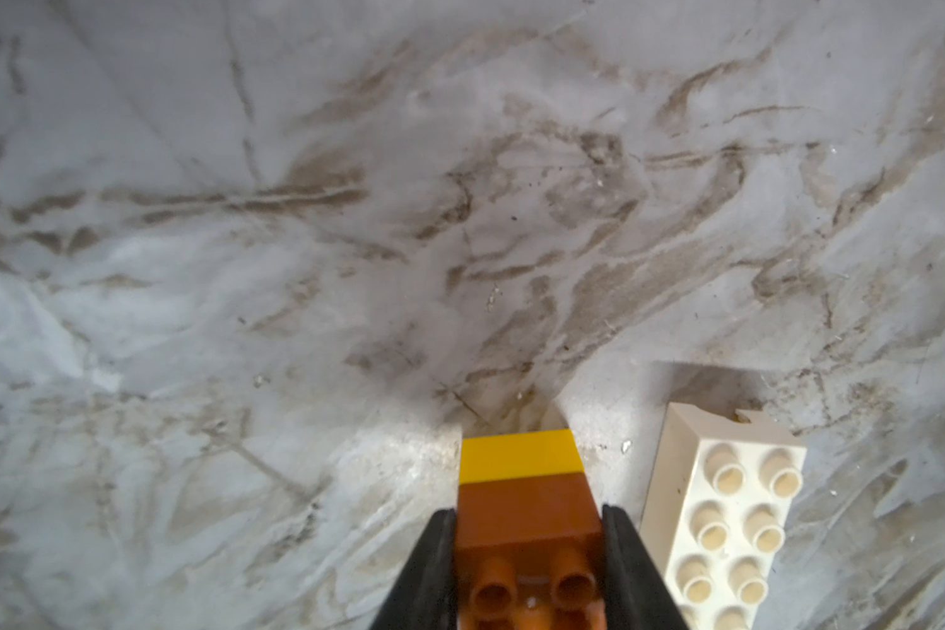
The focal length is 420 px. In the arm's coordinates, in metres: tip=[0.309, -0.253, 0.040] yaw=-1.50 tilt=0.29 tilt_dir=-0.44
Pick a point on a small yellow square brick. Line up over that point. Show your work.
Small yellow square brick: at (517, 455)
Spot straight below the gripper: (531, 531)
Error right in the picture ~ -0.001 m
Error up in the picture ~ 0.005 m
Picture right, in the arm's axes = (cos(yaw), sin(yaw)) = (cos(-1.50), sin(-1.50)) = (0.071, -0.997)
Picture up, in the arm's axes = (-sin(yaw), cos(yaw)) = (0.997, 0.071)
Move = error right * picture right + error up * picture up = -0.001 * (0.071, -0.997) + 0.005 * (0.997, 0.071) = (0.005, 0.001) m
Goal = tip + move = (0.309, -0.253) + (0.005, 0.001) = (0.314, -0.252) m
Length of the move = sqrt(0.005**2 + 0.001**2) = 0.005 m
Lined up already (within 0.02 m)? 0.005 < 0.02, so yes
